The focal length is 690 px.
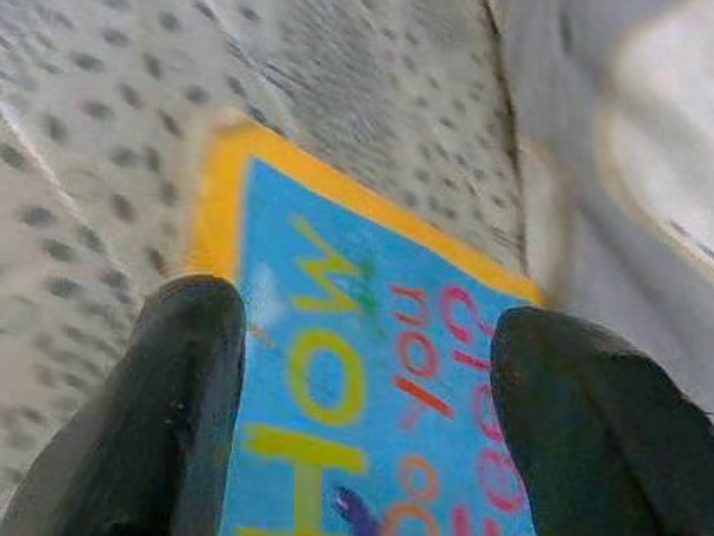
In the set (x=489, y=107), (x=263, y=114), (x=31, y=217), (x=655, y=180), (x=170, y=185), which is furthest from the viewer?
(x=489, y=107)

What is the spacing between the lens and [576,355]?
8.1 cm

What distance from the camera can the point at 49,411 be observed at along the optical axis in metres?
0.15

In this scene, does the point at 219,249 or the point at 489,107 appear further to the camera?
the point at 489,107

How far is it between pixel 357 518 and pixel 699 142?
0.622ft

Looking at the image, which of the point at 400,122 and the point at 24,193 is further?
the point at 400,122

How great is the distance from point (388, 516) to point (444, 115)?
0.596 ft

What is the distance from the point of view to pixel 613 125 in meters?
0.30

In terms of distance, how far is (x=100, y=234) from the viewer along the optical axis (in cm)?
17.6

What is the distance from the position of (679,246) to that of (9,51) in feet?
0.77

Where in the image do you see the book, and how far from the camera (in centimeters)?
(374,462), 21.1 centimeters

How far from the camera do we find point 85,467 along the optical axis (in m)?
0.06

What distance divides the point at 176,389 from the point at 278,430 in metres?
0.13

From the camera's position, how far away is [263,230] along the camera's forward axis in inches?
8.35

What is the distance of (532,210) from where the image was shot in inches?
13.09

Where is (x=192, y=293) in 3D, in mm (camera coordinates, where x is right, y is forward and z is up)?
(-23, 93, -3)

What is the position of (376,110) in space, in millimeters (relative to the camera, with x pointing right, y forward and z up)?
(7, 278, 63)

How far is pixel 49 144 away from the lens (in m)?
0.17
